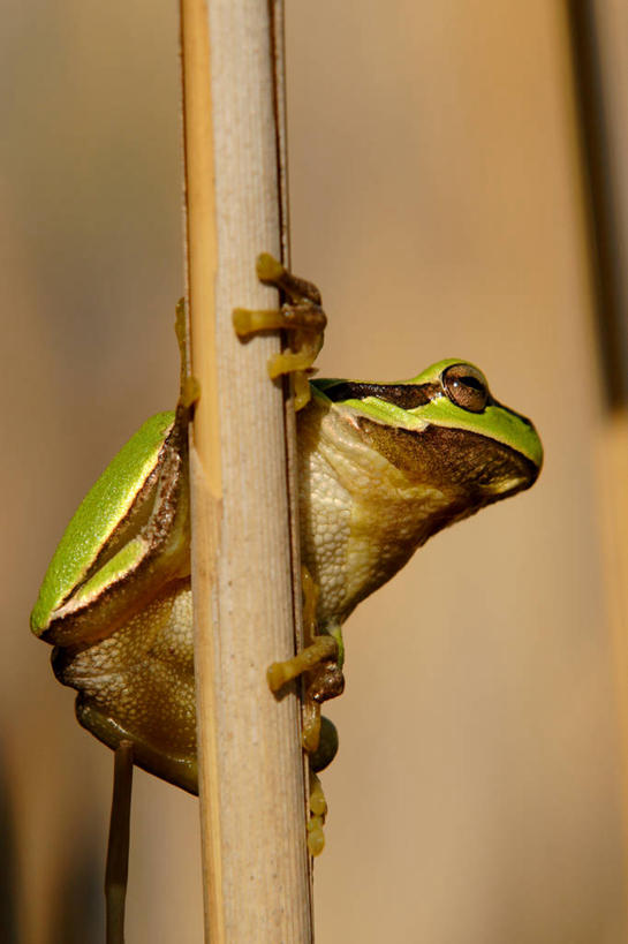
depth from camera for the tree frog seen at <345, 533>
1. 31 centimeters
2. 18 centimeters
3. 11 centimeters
3
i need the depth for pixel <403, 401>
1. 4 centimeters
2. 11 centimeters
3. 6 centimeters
2
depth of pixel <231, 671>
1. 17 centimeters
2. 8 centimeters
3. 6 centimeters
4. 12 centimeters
2
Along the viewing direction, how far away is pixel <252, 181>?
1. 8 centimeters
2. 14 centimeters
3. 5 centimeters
1
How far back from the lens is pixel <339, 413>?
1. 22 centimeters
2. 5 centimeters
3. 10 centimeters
3
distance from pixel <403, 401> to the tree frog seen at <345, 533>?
1 centimeter
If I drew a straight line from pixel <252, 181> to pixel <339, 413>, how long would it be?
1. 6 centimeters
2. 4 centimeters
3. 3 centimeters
3
